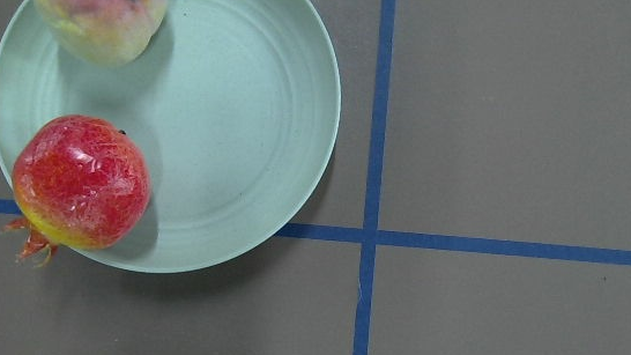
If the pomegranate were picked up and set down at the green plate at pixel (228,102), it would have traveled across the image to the right.
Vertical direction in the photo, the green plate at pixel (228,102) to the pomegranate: down.
